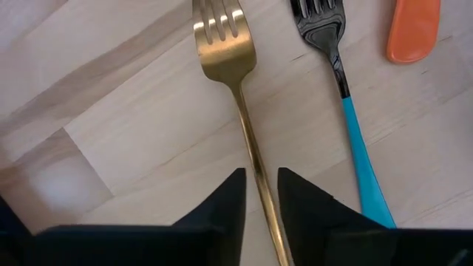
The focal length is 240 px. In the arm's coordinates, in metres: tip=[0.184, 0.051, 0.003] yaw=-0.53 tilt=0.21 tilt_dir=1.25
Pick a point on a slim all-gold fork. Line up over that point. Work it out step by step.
Slim all-gold fork: pixel (236, 81)
Spot straight below the gripper: (259, 169)
Error right in the picture ≈ -0.011 m
Error up in the picture ≈ 0.044 m
Picture right, in the arm's axes = (cos(yaw), sin(yaw)) = (cos(-0.53), sin(-0.53)) = (0.863, -0.506)
Picture up, in the arm's axes = (-sin(yaw), cos(yaw)) = (0.506, 0.863)
Move = error right × picture right + error up × picture up = -0.011 × (0.863, -0.506) + 0.044 × (0.506, 0.863) = (0.013, 0.044) m
New position = tip + move = (0.184, 0.051) + (0.013, 0.044) = (0.197, 0.095) m
Length of the move = √(0.013² + 0.044²) = 0.046 m
Lined up before moving (within 0.02 m)? 0.046 ≥ 0.02, so no
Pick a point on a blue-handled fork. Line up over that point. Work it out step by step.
Blue-handled fork: pixel (347, 103)
Spot straight below the gripper: (259, 169)
Error right in the picture ≈ 0.042 m
Error up in the picture ≈ 0.033 m
Picture right, in the arm's axes = (cos(yaw), sin(yaw)) = (cos(-0.53), sin(-0.53)) = (0.863, -0.506)
Picture up, in the arm's axes = (-sin(yaw), cos(yaw)) = (0.506, 0.863)
Move = error right × picture right + error up × picture up = 0.042 × (0.863, -0.506) + 0.033 × (0.506, 0.863) = (0.053, 0.007) m
New position = tip + move = (0.184, 0.051) + (0.053, 0.007) = (0.237, 0.058) m
Length of the move = √(0.053² + 0.007²) = 0.053 m
Lined up before moving (within 0.02 m)? 0.053 ≥ 0.02, so no
